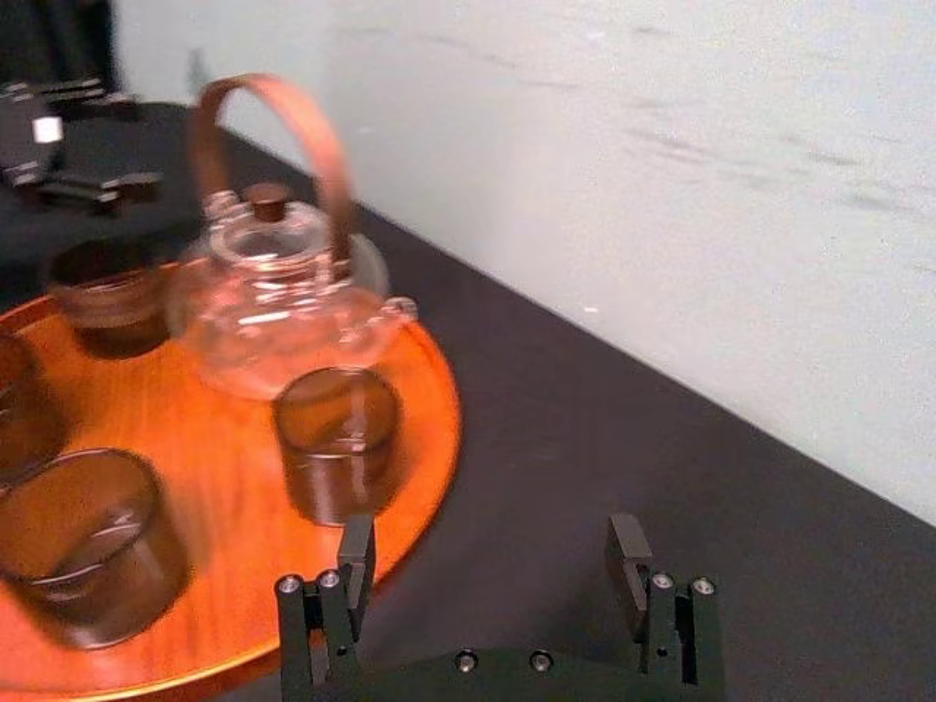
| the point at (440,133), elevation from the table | 4.1 in |
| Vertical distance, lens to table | 10.8 in |
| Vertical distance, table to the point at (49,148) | 5.1 in |
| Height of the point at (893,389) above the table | 2.7 in |
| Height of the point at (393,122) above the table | 3.8 in |
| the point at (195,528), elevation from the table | 0.0 in |
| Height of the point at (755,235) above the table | 4.9 in |
